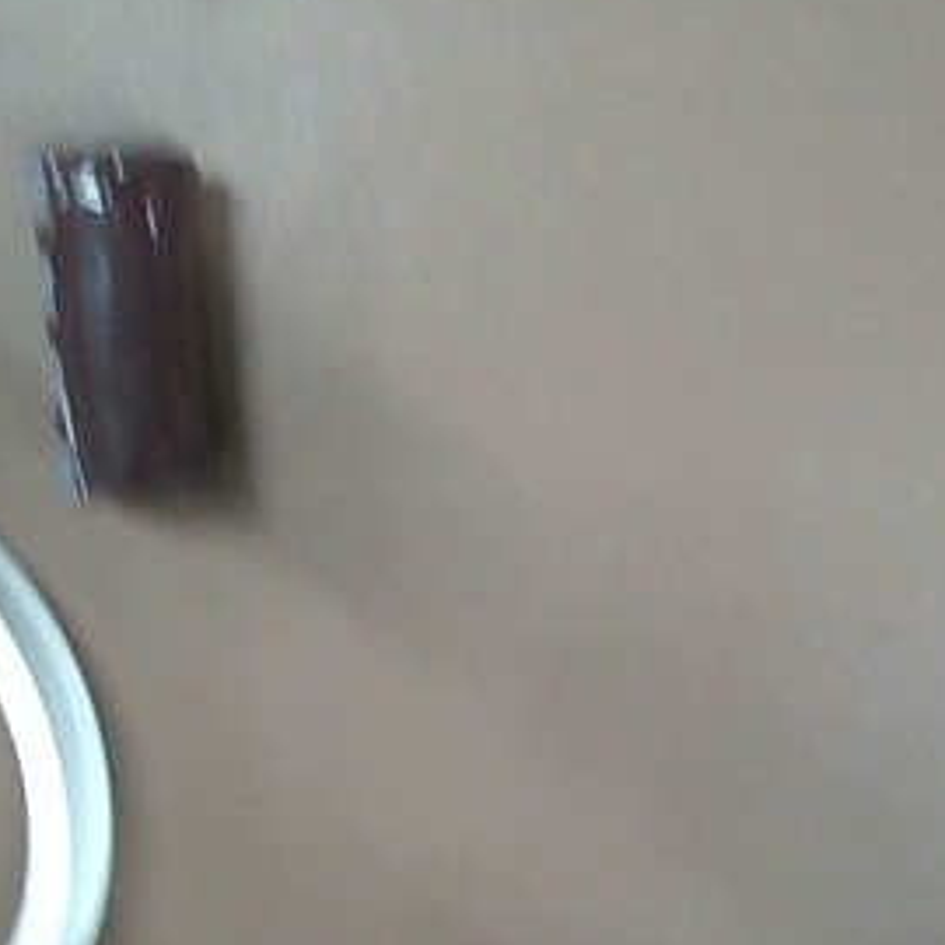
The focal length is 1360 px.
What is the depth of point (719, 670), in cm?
27.2
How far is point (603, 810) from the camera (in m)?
0.278
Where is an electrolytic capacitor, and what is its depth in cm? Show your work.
Location: (141, 323)
Opposite edges: (115, 144), (135, 497)
Size in the image = sqrt((135 - 115)**2 + (497 - 144)**2) = 354 px
Real size ~ 6.2 cm
Distance from the camera = focal length * real size / size in the image = 1360 * 6.2 / 354 = 23.8 cm
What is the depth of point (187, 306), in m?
0.245
